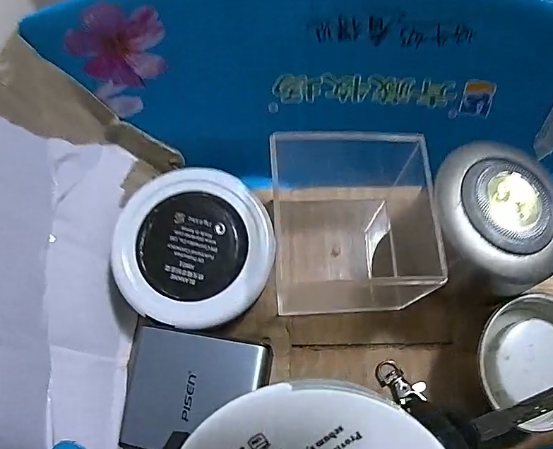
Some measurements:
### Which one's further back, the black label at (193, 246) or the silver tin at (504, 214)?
black label

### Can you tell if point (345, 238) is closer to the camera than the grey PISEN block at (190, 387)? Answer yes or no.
no

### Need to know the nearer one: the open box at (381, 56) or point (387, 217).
open box at (381, 56)

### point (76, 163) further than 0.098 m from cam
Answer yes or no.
yes

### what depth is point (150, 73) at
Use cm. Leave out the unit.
18.1

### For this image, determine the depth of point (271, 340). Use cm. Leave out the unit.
20.1

